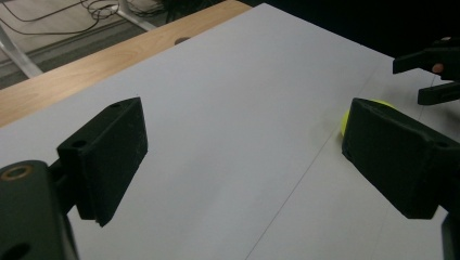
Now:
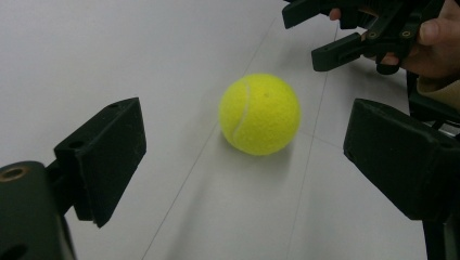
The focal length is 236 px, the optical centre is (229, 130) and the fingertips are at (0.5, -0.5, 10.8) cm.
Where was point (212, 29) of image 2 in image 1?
[327, 70]
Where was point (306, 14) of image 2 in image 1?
[411, 65]
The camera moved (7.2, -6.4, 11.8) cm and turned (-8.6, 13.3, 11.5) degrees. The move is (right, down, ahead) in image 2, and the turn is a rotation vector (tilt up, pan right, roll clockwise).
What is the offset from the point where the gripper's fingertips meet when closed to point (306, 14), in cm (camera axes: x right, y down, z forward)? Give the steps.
Match in image 1: (411, 65)
Lens distortion: small, but the shift is too small to rely on once the turn is undone
Depth ≈ 26.8 cm
Right of the camera = (x - centre x) · depth / focal length = (306 - 229) · 26.8 / 236 = 8.7 cm
Down from the camera = (y - centre y) · depth / focal length = (14 - 130) · 26.8 / 236 = -13.2 cm
From the fingertips = (right, down, depth) - fingertips = (8.7, -13.2, 26.8) - (0.5, -0.5, 10.8) = (8.2, -12.7, 16.0) cm
Between the fingers? no
